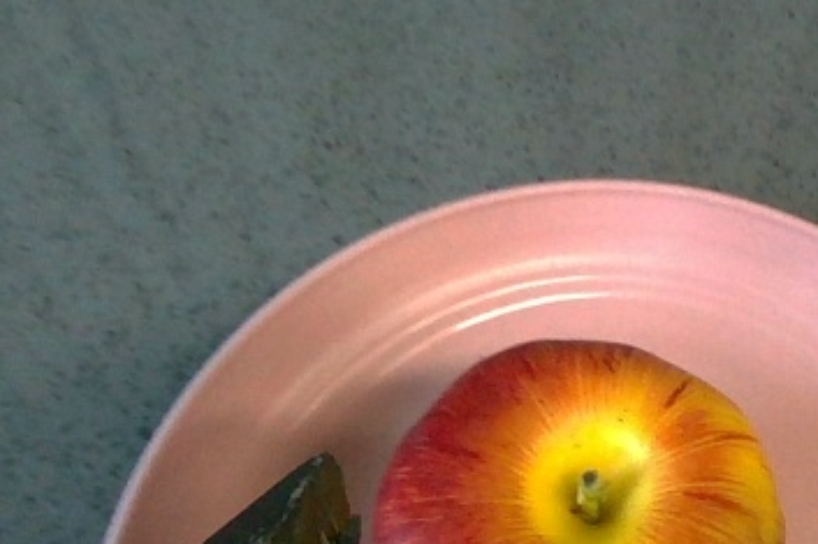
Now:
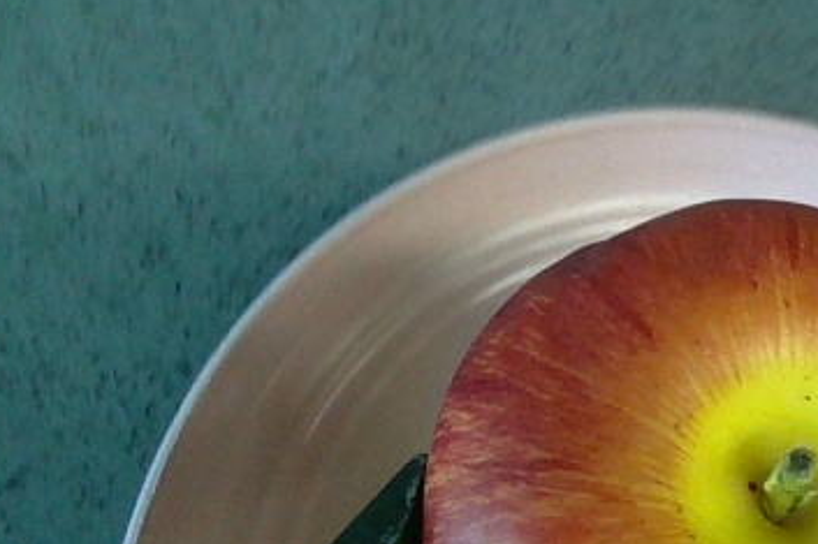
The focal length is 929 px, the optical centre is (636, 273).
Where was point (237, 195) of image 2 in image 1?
[192, 282]
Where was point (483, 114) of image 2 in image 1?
[409, 202]
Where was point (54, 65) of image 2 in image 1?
[22, 183]
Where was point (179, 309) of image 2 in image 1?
[141, 381]
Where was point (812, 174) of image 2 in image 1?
[693, 228]
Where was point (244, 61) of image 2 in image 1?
[195, 170]
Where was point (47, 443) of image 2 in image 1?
[22, 504]
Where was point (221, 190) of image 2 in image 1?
[177, 279]
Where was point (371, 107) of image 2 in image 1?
[310, 202]
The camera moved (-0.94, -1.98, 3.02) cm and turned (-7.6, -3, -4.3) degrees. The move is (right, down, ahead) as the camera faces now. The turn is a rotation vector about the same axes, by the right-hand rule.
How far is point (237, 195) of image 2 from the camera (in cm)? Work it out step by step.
In image 1: (192, 282)
Lens distortion: small
Corrected for the turn = (192, 282) rotated by (7.6, 3, 4.3) degrees = (252, 128)
Parallax in y = 128 − 195 = -67 px
Pixels from centre = 128 − 273 = -145 px
Depth = (focal length × move down − pixels from centre × move ahead) ÷ parallax = (929 × (-1.98) − (-145) × 3.02) ÷ (-67) = (-1839.42 − (-437.9)) ÷ (-67) = -1401.52 ÷ (-67) = 20.9 cm
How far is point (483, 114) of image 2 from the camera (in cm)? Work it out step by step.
In image 1: (409, 202)
Lens distortion: small
Corrected for the turn = (409, 202) rotated by (7.6, 3, 4.3) degrees = (467, 62)
Parallax in y = 62 − 114 = -52 px
Pixels from centre = 62 − 273 = -211 px
Depth = (focal length × move down − pixels from centre × move ahead) ÷ parallax = (929 × (-1.98) − (-211) × 3.02) ÷ (-52) = (-1839.42 − (-637.22)) ÷ (-52) = -1202.2 ÷ (-52) = 23.1 cm
